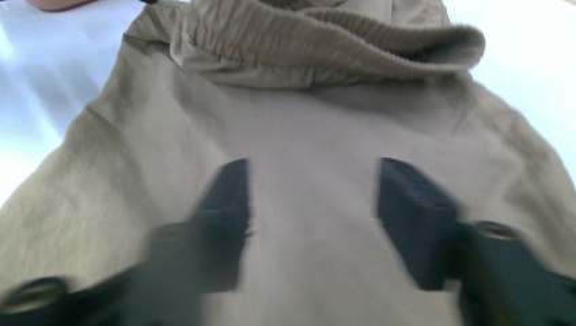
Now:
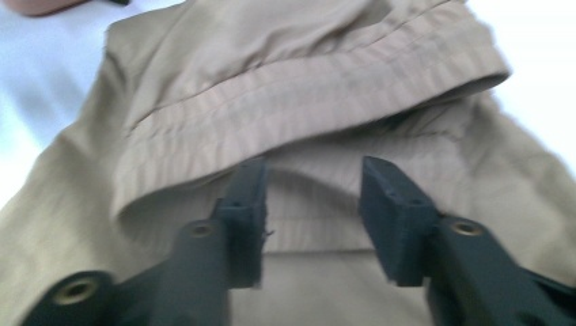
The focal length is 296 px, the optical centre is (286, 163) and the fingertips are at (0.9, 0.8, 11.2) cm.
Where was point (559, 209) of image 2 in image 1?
[522, 153]
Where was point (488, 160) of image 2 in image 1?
[464, 120]
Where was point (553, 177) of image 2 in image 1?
[517, 128]
